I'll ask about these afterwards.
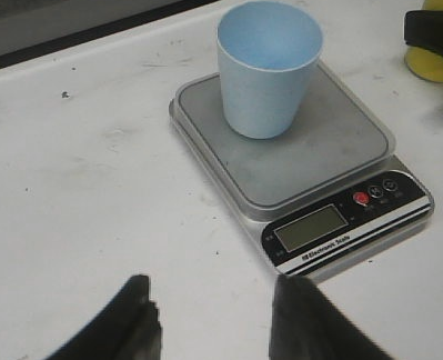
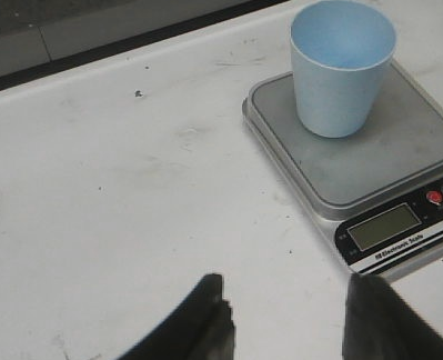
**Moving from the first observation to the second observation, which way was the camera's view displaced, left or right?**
left

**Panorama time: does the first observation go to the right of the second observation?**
yes

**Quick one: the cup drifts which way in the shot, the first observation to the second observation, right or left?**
right

